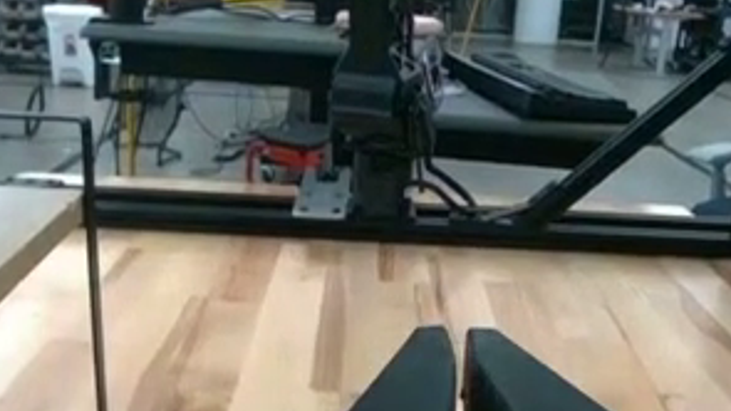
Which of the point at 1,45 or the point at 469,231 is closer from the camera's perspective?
the point at 469,231

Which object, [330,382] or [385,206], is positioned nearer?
[330,382]

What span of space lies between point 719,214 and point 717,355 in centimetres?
26.2

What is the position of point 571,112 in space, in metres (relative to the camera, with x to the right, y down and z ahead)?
(0.243, -0.110, 0.946)

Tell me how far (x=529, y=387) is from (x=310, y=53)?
91.2cm

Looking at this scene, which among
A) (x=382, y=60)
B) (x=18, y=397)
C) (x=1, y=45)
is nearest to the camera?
(x=18, y=397)

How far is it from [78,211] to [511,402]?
29.1 centimetres

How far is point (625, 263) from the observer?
0.68 metres

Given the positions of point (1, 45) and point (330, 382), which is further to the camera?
point (1, 45)

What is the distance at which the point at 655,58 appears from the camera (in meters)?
3.60

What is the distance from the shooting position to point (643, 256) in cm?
69.3

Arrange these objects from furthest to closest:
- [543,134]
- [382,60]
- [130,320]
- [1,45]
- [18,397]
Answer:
[1,45] > [543,134] > [382,60] > [130,320] > [18,397]

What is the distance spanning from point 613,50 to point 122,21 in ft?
9.98

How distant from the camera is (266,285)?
59.8 cm

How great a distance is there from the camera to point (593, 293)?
2.023 feet

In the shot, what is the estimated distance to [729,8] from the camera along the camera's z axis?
3.53 metres

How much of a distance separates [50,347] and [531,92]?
65.2 cm

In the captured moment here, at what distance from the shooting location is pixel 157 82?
1.04 m

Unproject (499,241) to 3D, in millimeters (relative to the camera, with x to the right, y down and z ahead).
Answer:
(118, 32, 705)

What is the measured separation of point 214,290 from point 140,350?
94 mm

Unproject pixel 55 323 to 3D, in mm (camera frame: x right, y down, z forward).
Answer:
(-201, 76, 522)

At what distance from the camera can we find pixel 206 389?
459 mm

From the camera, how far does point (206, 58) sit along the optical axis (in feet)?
3.28
